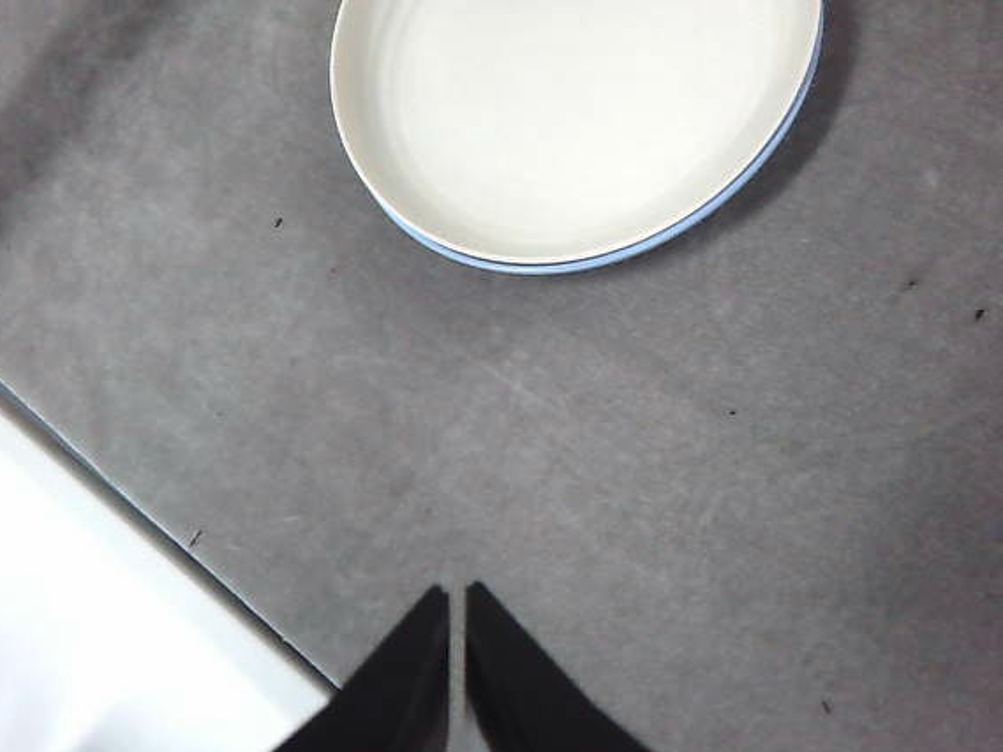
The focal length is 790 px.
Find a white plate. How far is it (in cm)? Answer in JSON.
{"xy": [538, 136], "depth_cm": 35.1}
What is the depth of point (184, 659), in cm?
35.4
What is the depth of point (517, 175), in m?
0.350
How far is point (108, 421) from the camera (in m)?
0.399
